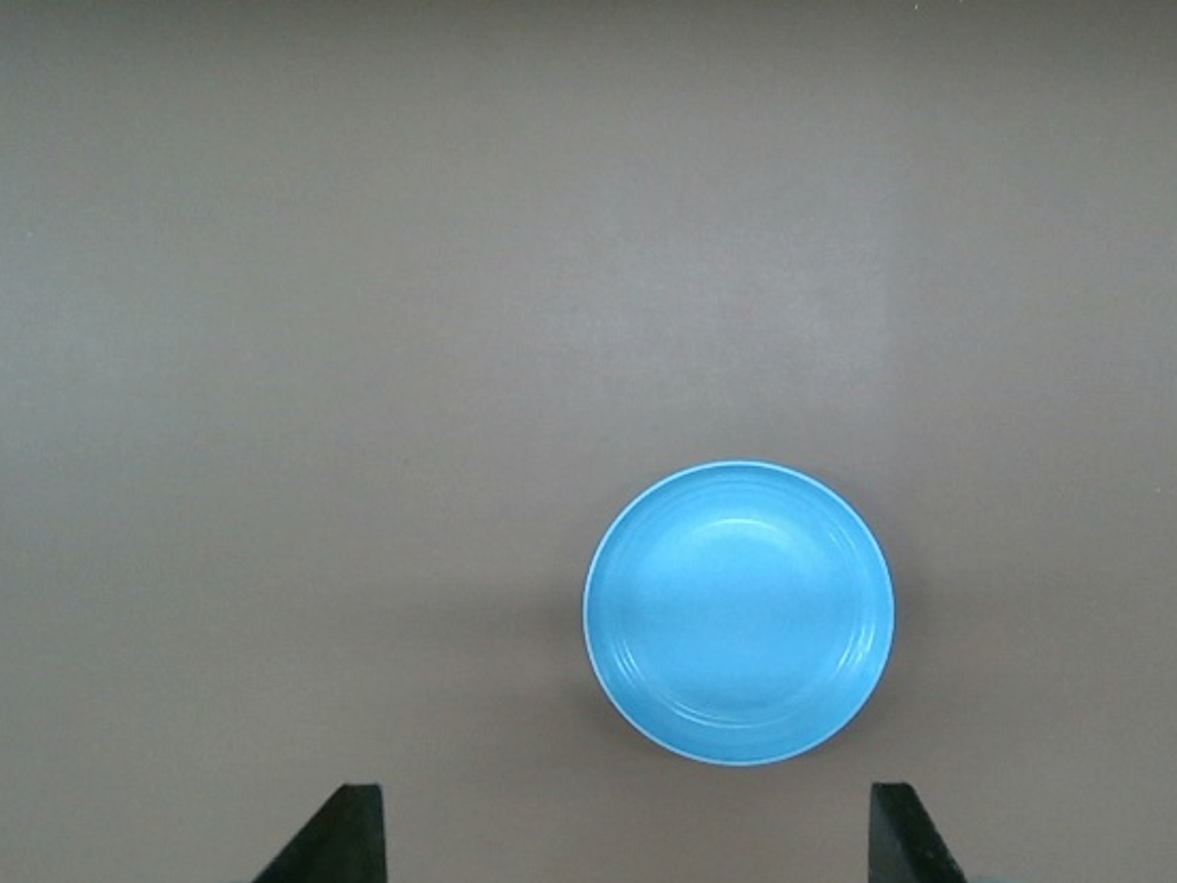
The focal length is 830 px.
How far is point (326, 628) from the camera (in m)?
0.56
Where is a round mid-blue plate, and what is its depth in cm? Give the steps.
Pixel: (739, 592)
Edge pixels: (584, 613), (892, 613)
Size in the image = 892 − 584 = 308 px
Actual size ≈ 19.5 cm
Depth = focal length × actual size / size in the image = 830 × 19.5 / 308 = 52.5 cm
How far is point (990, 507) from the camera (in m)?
0.54
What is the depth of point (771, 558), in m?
0.54
